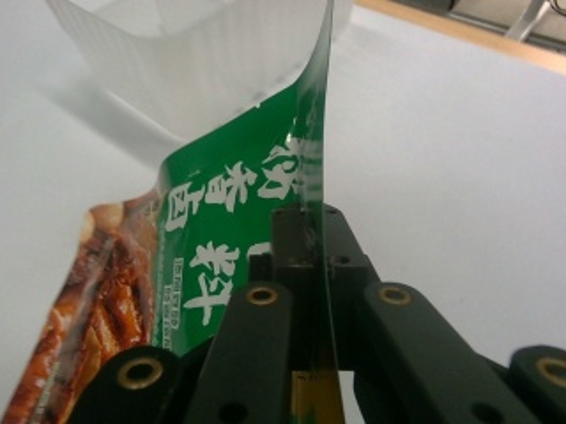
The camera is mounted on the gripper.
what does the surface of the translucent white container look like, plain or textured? It has faint vertical ribbing on its sides.
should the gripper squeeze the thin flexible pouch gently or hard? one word Gently
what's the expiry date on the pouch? Can't tell, no expiry date is readable in this photo.
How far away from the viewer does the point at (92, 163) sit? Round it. 28 cm
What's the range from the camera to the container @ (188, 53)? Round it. 22 cm
